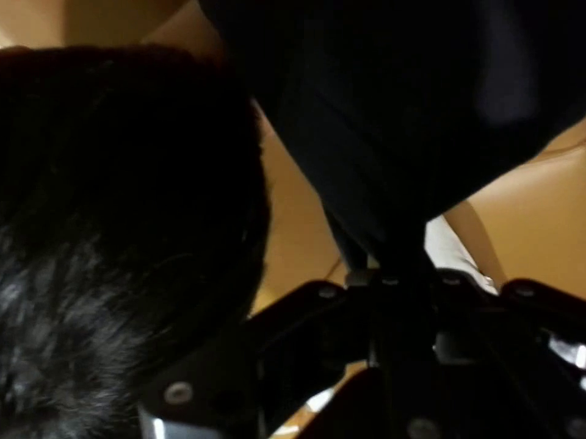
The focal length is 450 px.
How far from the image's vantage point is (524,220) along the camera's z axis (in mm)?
1109

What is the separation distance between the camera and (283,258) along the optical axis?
1.02 meters

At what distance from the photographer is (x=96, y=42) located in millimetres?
704

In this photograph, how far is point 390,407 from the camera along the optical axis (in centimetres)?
7.3

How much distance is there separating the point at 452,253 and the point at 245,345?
1.14 meters

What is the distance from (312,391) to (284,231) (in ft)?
2.94

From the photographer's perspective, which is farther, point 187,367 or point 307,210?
point 307,210

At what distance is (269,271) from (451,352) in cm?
88.8

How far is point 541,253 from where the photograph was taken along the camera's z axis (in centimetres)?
117.8

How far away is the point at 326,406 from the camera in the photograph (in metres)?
0.09

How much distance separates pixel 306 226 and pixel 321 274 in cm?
13.5

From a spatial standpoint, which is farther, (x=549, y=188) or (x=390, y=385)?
(x=549, y=188)

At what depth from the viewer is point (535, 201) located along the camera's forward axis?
3.464ft

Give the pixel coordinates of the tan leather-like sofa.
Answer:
(292, 201)

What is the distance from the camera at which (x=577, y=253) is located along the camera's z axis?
1.14m

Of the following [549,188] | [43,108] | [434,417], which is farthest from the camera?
[549,188]

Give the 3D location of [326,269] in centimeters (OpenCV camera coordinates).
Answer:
(8.4, 12.6, 111.5)

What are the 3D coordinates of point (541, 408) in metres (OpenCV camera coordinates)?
(0.041, 0.031, 0.072)
